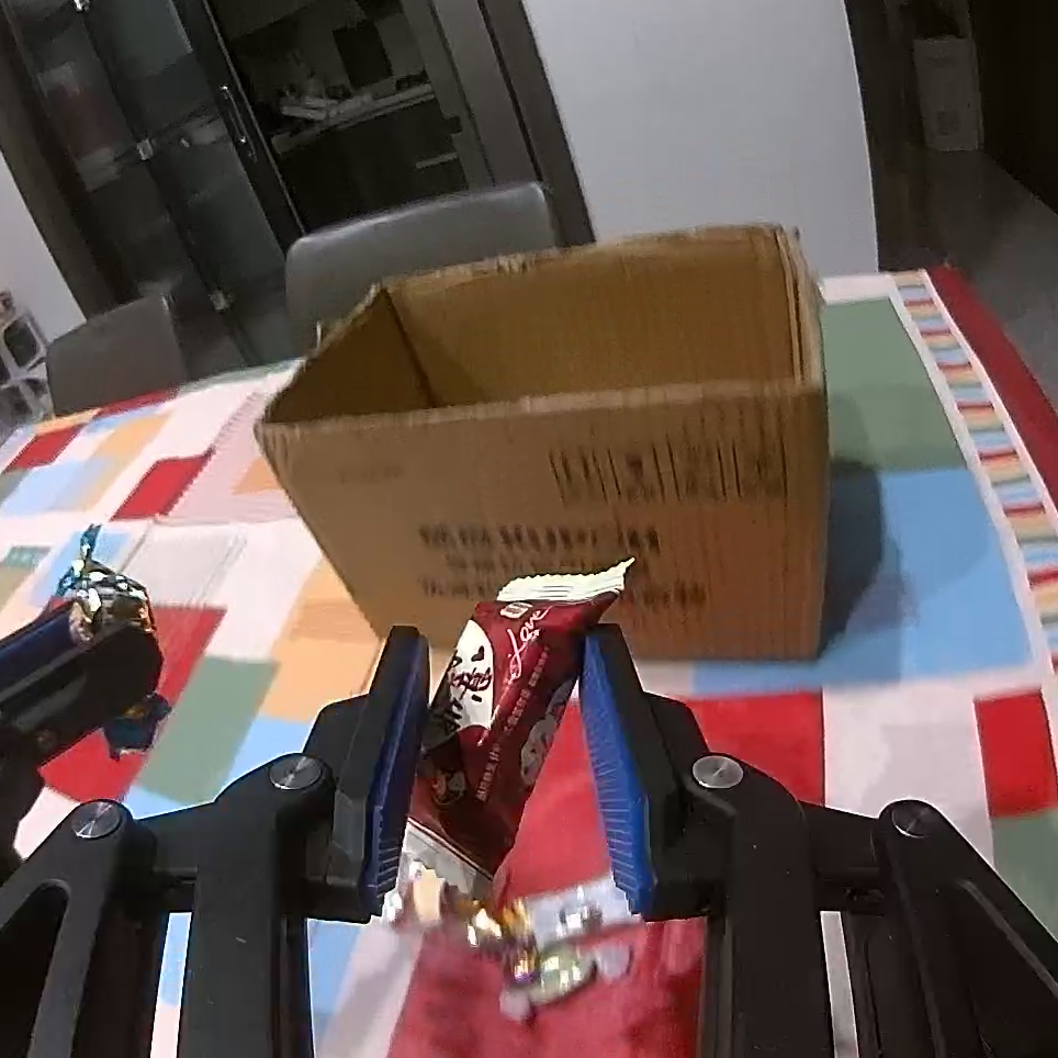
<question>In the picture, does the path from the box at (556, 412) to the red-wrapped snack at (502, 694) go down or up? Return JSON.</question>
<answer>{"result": "down"}</answer>
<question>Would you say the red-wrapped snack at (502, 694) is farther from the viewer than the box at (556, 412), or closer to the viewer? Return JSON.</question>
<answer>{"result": "closer"}</answer>
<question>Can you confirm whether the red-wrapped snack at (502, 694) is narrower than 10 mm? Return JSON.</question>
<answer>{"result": false}</answer>
